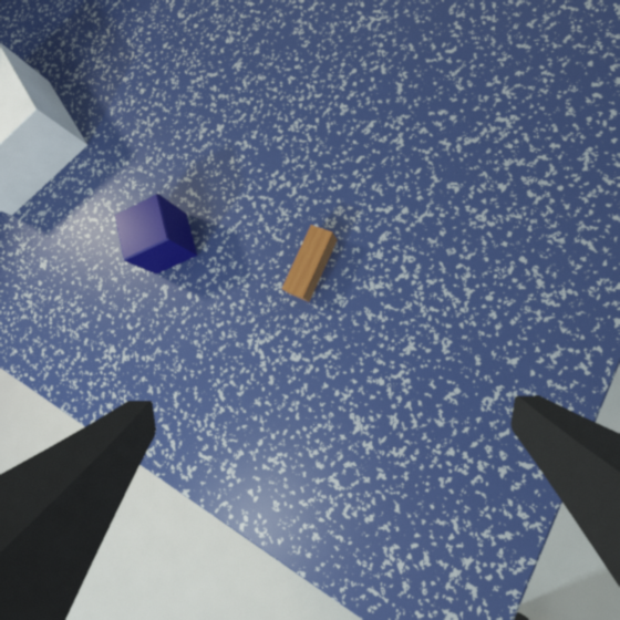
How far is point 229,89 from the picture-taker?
1.460 ft

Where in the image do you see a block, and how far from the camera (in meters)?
(310, 262), 0.359 meters

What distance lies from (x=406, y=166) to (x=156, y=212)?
23.3cm

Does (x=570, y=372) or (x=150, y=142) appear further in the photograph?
(x=150, y=142)

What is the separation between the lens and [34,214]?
0.495m

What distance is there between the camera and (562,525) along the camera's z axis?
874mm

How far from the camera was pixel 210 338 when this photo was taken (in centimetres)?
39.6

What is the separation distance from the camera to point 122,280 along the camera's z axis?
17.28 inches

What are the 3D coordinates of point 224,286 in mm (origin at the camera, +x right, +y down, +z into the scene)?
(-84, -23, 402)

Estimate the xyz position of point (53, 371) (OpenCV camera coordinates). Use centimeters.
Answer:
(-27.7, 6.7, 44.3)

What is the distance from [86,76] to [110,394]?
0.398 metres

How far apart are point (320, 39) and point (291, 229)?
0.680 ft

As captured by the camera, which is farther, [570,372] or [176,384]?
[176,384]

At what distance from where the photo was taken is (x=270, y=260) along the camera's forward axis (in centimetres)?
39.2

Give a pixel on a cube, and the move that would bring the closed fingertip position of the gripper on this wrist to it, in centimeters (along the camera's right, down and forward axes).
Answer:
[155, 235], offset (-14.9, -9.9, 25.2)

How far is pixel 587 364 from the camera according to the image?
302 mm

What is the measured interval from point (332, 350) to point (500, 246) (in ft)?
0.538

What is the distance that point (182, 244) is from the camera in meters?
0.392

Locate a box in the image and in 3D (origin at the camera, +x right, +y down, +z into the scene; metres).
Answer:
(30,132), at (-0.302, -0.192, 0.441)

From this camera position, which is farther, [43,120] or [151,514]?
[151,514]
